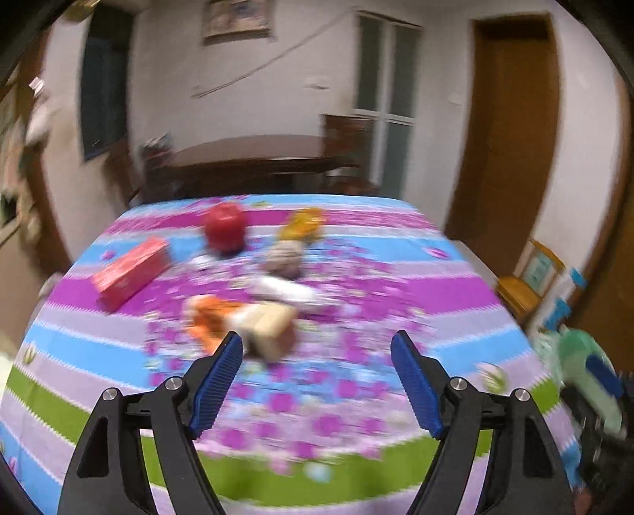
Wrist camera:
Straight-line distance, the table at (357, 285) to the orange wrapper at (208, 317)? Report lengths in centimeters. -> distance from the table at (357, 285) to the orange wrapper at (208, 317) is roughly 20.6 cm
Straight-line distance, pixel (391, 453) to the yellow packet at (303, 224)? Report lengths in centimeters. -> distance from pixel (391, 453) to the yellow packet at (303, 224) is roughly 35.5 cm
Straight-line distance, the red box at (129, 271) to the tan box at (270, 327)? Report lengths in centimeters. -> distance from the red box at (129, 271) to the tan box at (270, 327) is roughly 24.3 cm
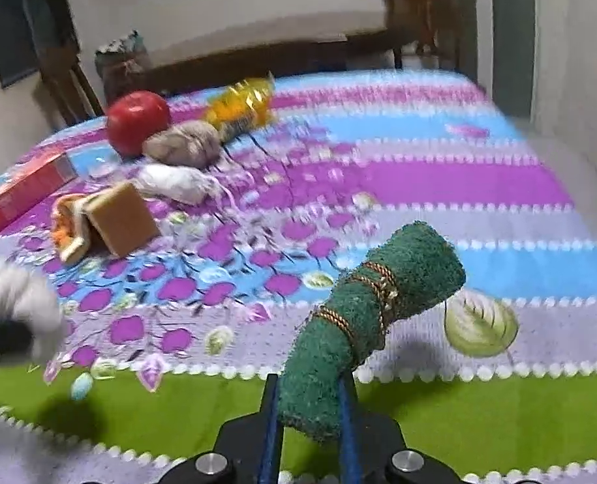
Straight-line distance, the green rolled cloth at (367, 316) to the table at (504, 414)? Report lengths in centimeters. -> distance from the green rolled cloth at (367, 316) to the table at (504, 414) is roughly 7.6 cm
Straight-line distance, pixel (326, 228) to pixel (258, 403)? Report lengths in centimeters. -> distance from pixel (326, 228) to pixel (258, 403) is roughly 13.3 cm
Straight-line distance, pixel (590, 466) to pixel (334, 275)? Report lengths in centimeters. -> distance from pixel (590, 466) to pixel (334, 275) is roughly 16.4 cm
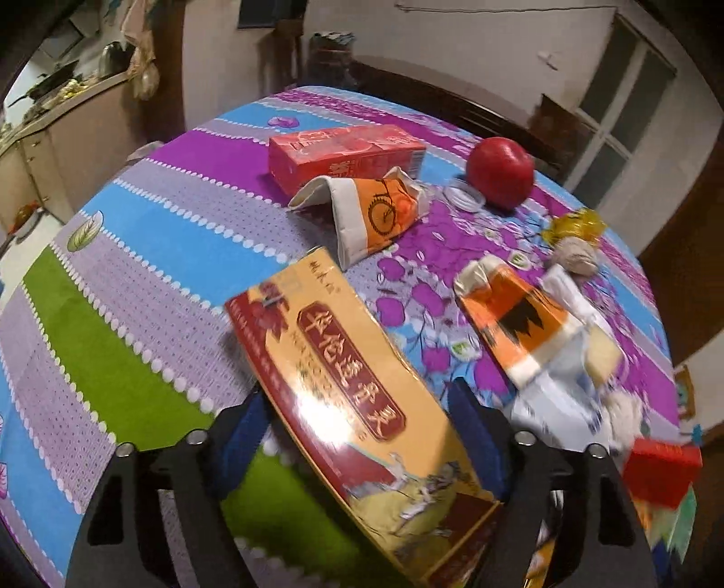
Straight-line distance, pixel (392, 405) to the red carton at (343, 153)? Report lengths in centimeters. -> distance from pixel (392, 405) to the red carton at (343, 153) is roughly 18.9 cm
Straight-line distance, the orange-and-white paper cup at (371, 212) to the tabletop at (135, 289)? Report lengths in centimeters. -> distance from the orange-and-white paper cup at (371, 212) to the tabletop at (135, 289) is roughly 17.2 cm
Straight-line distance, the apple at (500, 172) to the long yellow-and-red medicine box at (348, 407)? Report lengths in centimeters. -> distance from the apple at (500, 172) to the long yellow-and-red medicine box at (348, 407) is roughly 27.7 cm
